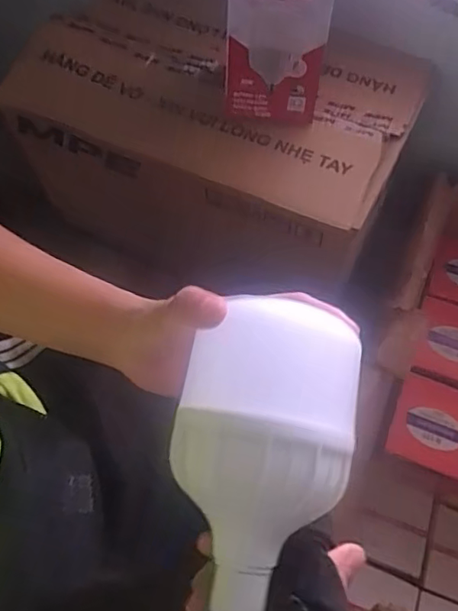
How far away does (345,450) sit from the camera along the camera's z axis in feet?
0.94

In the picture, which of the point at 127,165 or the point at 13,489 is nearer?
the point at 13,489

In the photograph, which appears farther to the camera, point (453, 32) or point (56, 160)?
point (56, 160)

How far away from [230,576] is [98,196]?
66.5 centimetres

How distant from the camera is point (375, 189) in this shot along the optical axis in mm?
606

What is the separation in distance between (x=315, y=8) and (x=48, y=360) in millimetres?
426

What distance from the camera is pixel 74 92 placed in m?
0.68

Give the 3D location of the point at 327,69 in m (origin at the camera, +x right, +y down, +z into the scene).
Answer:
(0.126, -0.301, 0.680)

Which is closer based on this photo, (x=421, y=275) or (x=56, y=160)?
(x=421, y=275)

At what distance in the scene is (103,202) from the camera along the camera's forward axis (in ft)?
2.79

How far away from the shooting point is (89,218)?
2.938 feet

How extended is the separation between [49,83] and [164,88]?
0.14m

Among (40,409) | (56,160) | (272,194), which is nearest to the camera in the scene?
(40,409)

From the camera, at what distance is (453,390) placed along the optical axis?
2.594 feet

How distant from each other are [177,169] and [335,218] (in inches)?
7.40

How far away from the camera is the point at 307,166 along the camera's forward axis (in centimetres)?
62.1

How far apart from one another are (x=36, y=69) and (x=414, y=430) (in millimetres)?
690

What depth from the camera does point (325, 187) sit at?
606 millimetres

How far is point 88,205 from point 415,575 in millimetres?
741

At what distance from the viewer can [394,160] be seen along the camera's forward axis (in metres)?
0.62

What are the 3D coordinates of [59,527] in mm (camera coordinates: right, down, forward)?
(-133, 173, 465)

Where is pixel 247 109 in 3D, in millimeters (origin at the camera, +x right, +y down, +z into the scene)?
(22, -227, 624)

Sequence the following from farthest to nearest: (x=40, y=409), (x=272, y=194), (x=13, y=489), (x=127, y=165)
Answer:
1. (x=127, y=165)
2. (x=272, y=194)
3. (x=40, y=409)
4. (x=13, y=489)
